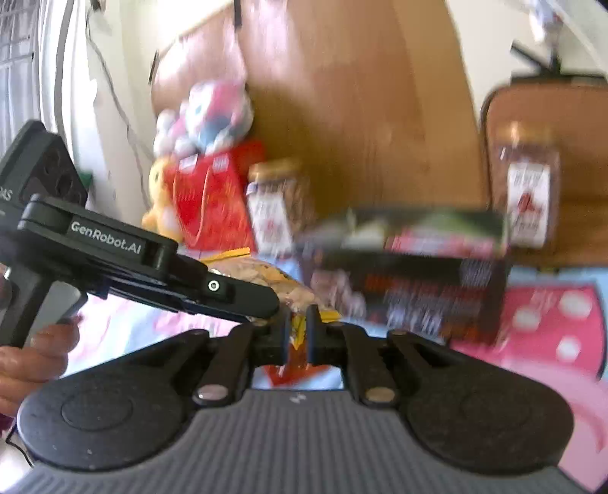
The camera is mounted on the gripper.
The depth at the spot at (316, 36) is 39 cm.
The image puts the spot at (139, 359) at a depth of 7 cm.
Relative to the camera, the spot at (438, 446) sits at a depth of 4 cm.
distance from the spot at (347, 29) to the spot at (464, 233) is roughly 37 cm
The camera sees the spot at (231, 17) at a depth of 44 cm.
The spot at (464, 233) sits 25 cm from the camera.
